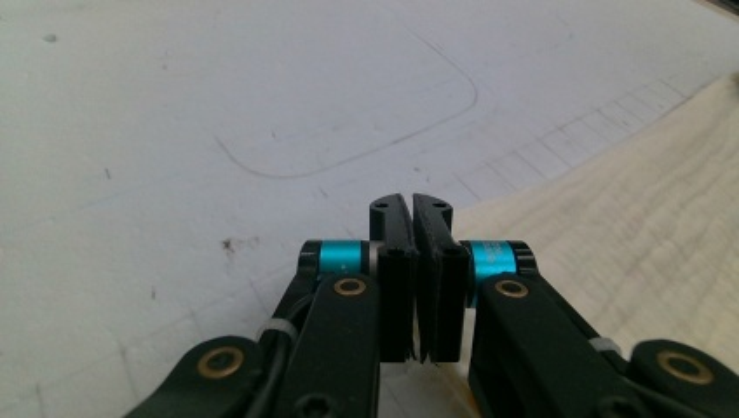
Checking: how far is the point at (159, 366) from my camera right now?
[1] 5.7 centimetres
[2] 10.9 centimetres

2

Checking: how far is the cloth at (644, 227) from my camera right now?
[1] 71.3 centimetres
[2] 17.2 centimetres
[3] 35.0 centimetres

2

Checking: how far is the point at (445, 382) from my camera right now?
[1] 11.8 centimetres
[2] 22.9 centimetres

1

